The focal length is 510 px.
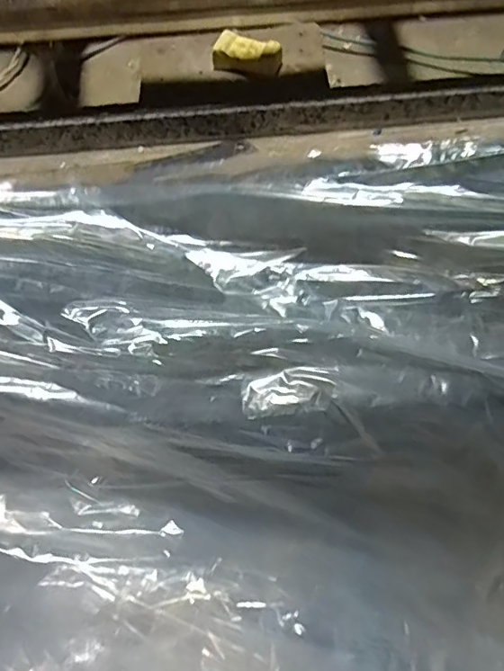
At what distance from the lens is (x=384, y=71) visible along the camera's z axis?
42.6 cm

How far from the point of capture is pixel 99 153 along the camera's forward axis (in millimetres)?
399

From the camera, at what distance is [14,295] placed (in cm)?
29.0

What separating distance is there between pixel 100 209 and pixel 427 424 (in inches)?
10.01

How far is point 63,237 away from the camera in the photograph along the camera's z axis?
0.322 metres

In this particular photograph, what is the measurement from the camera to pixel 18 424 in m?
0.292

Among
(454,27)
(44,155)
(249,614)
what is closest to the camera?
(249,614)

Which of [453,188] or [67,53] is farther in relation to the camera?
[67,53]

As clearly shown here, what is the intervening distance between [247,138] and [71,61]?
0.554 feet

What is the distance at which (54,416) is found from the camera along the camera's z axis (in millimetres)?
282

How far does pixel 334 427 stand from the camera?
0.315 m

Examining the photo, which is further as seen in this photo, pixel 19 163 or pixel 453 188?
pixel 19 163

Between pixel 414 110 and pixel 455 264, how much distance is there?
0.473 ft

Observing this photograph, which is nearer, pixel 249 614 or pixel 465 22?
pixel 249 614

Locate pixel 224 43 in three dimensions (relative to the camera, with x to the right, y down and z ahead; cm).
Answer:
(-2.1, -22.3, 39.0)

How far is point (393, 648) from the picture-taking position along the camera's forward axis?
0.362m

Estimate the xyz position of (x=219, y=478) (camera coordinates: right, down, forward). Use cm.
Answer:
(-2.1, 9.4, 33.3)

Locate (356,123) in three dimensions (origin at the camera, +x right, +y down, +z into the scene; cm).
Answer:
(8.1, -16.5, 39.7)

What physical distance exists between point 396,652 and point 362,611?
34 mm

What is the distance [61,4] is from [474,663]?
0.535 meters

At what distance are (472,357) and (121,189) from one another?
255 mm

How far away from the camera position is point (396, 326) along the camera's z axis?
1.090ft

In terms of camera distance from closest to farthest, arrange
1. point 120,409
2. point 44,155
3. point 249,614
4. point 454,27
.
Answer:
point 120,409, point 249,614, point 44,155, point 454,27
